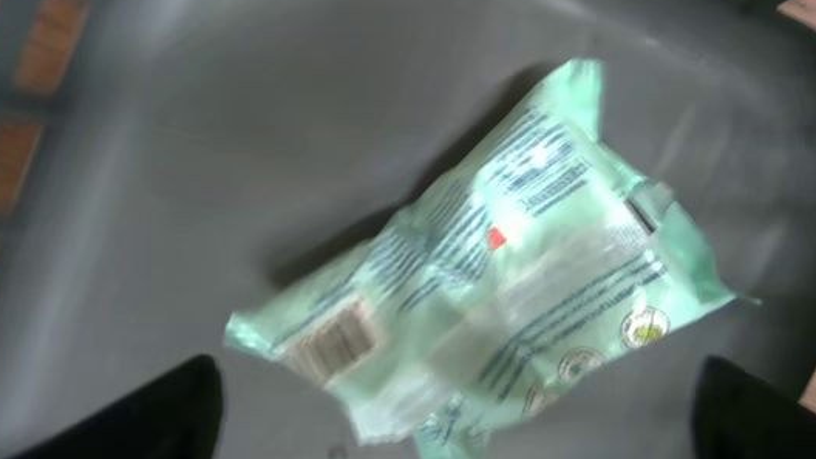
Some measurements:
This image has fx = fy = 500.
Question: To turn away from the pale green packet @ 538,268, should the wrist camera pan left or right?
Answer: Left

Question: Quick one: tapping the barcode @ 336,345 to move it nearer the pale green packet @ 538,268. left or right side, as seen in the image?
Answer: Left

